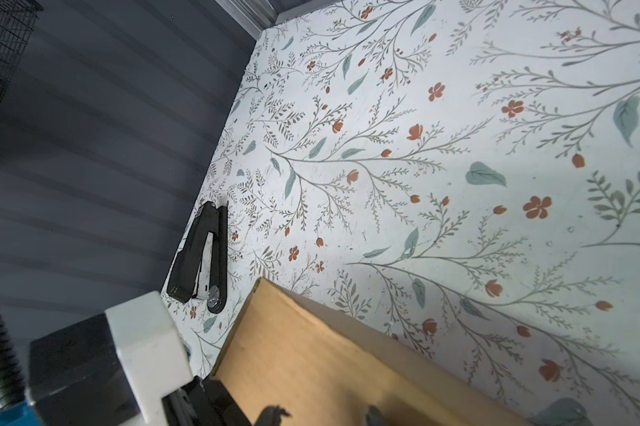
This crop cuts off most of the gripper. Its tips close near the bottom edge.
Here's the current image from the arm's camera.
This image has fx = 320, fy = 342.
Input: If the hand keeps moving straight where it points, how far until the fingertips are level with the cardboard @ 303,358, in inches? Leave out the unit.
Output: 0.8
